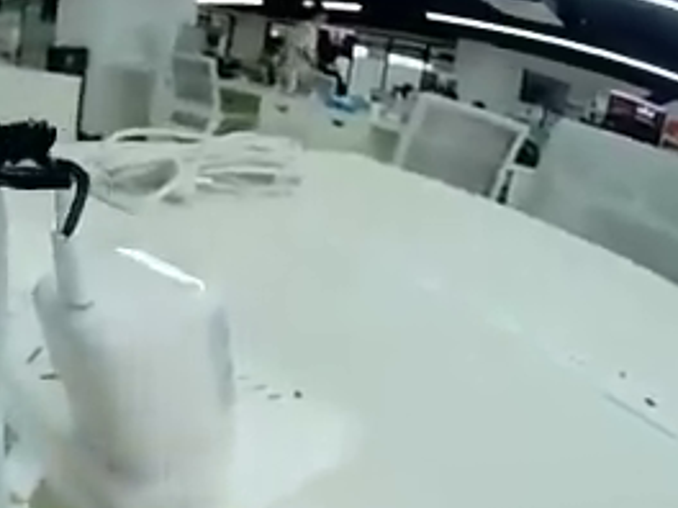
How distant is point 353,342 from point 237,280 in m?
0.09

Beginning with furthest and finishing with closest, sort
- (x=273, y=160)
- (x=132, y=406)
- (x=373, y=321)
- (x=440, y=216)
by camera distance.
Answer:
(x=440, y=216), (x=273, y=160), (x=373, y=321), (x=132, y=406)

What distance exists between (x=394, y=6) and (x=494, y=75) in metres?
1.22

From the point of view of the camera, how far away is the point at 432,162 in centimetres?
183.0

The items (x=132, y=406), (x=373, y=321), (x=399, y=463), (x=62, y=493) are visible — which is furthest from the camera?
(x=373, y=321)

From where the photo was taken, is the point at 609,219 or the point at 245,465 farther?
the point at 609,219

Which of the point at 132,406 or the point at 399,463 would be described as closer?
the point at 132,406

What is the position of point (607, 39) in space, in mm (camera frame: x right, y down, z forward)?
(2753, -2030, 4541)

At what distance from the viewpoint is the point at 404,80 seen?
5404 mm

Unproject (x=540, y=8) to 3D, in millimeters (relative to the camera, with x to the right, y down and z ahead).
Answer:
(2101, -2316, 4648)

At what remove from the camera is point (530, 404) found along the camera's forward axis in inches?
10.96

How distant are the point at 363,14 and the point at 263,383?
222.45 inches

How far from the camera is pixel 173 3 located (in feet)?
14.34

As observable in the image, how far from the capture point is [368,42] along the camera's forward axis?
5.36m

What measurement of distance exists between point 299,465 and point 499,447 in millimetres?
101

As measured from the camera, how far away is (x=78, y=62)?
405.6cm

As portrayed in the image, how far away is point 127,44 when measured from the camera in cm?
415.7

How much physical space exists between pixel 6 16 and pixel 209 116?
300.3 centimetres

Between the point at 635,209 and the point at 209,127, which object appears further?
the point at 209,127

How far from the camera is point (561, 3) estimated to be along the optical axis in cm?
458.3

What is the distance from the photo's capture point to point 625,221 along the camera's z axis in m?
0.97

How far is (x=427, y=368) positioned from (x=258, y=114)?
3018mm

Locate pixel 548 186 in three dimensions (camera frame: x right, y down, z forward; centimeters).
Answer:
(45.7, -14.5, 110.1)
